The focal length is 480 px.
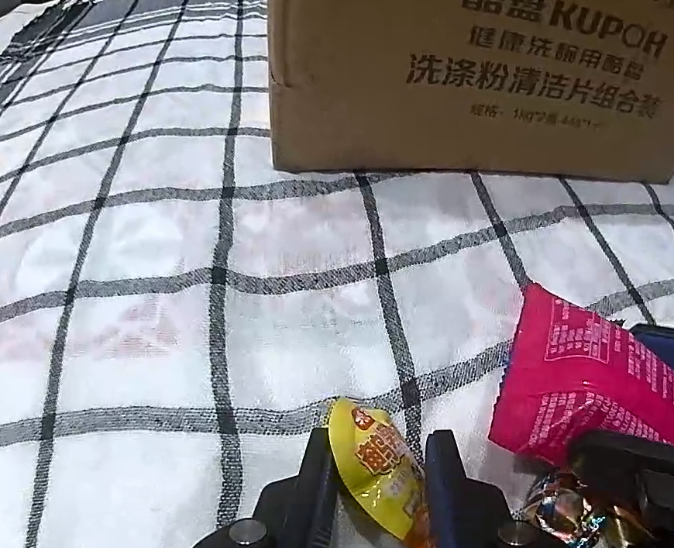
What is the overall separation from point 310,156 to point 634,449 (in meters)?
0.165

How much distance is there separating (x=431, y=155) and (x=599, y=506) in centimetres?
15.9

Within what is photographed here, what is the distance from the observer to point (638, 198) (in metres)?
0.225

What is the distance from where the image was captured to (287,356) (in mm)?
147

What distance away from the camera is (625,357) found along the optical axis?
10.8cm

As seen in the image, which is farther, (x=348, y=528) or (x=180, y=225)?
(x=180, y=225)

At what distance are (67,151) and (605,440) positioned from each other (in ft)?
0.881

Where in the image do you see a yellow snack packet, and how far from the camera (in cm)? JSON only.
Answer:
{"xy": [378, 472], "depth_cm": 10.4}

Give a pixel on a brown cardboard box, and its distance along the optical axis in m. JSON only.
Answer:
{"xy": [489, 52], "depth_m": 0.168}

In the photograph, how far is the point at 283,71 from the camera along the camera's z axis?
169 millimetres

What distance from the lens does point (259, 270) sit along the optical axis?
0.558 feet

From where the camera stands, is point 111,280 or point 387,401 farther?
point 111,280

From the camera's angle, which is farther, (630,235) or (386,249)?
(630,235)

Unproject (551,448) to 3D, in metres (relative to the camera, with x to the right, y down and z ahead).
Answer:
(0.051, 0.041, 0.100)

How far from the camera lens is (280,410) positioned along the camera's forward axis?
0.438 feet

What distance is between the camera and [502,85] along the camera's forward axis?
18.1cm

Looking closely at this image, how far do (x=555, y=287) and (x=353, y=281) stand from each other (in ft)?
0.262

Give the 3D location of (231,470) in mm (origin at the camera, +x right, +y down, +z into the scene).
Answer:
(-30, 53, 121)

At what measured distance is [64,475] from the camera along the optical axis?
0.114 meters
